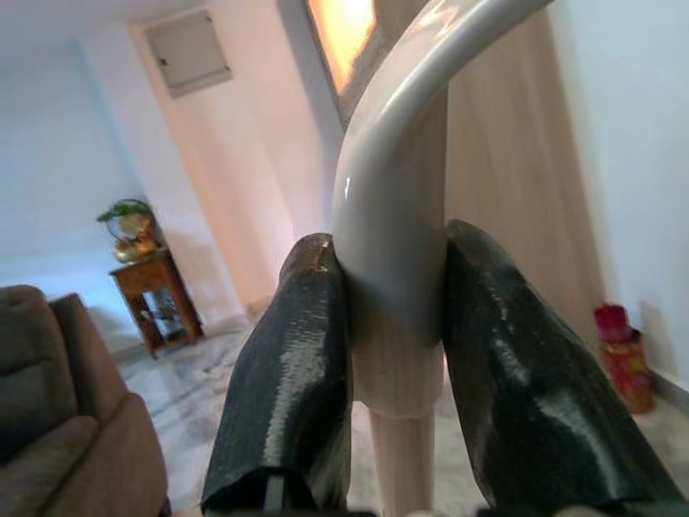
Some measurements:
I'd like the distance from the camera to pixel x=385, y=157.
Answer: 2.6 inches.
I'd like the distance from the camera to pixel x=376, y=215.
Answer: 2.8 inches.
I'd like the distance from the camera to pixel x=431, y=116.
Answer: 2.5 inches.
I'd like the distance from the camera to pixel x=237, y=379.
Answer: 2.4 inches.
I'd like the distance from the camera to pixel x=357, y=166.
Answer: 2.7 inches.
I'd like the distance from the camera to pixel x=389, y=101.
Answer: 2.4 inches.
